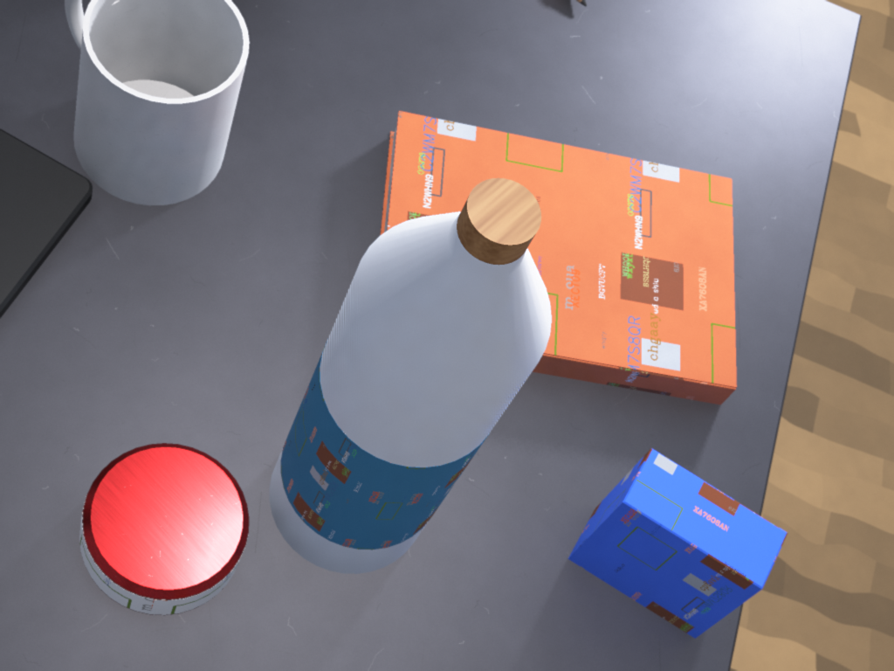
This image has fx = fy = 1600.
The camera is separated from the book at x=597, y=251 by 98 cm.
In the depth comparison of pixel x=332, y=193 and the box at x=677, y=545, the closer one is the box at x=677, y=545.
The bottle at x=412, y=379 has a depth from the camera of 66 cm.
